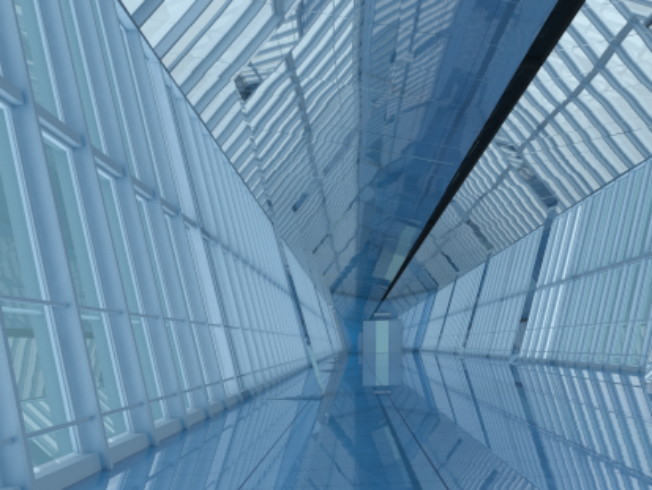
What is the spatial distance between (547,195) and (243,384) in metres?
16.2

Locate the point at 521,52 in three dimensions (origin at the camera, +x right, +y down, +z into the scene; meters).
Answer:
(2.08, -1.99, 14.43)

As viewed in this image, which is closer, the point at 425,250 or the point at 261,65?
the point at 261,65

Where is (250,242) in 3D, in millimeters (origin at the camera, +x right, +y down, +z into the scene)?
(-1027, -85, 19551)

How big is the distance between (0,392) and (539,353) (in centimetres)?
3230

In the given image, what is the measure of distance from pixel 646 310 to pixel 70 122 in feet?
125

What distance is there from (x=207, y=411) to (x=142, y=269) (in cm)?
242

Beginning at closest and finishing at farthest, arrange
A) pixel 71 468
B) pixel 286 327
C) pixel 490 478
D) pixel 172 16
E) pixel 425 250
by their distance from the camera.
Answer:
pixel 490 478 < pixel 71 468 < pixel 172 16 < pixel 286 327 < pixel 425 250

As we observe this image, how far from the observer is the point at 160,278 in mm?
23703

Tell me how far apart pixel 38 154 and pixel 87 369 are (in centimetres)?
136

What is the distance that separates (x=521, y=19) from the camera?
42.6 feet

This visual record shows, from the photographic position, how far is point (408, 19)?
13.9m

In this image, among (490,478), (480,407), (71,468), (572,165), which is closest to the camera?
(490,478)

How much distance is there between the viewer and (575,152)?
25.8 metres

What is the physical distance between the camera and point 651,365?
2096cm

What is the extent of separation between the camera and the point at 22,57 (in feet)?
29.8

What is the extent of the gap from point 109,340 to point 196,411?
21912 millimetres

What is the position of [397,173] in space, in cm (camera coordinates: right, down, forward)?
(137, -137, 2693)

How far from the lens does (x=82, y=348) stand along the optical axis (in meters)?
8.96

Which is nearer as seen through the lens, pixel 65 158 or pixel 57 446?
pixel 57 446

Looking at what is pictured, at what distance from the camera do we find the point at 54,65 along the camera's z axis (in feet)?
36.6

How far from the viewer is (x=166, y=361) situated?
42.6 feet

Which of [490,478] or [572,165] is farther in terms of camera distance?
[572,165]
